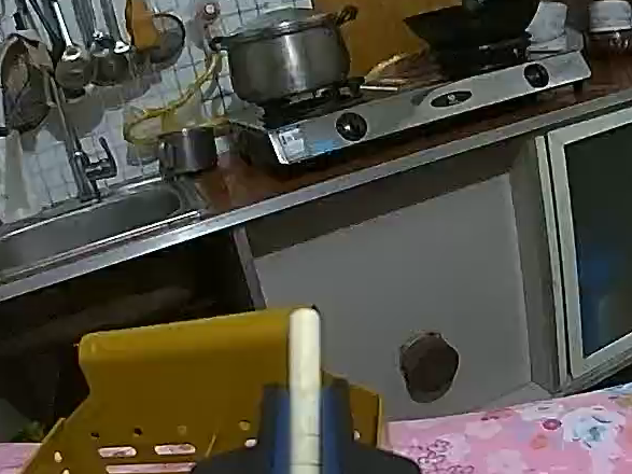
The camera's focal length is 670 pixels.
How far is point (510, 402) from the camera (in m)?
1.397
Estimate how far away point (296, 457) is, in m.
0.100
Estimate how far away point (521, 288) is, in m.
1.348
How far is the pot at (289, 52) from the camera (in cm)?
129.3
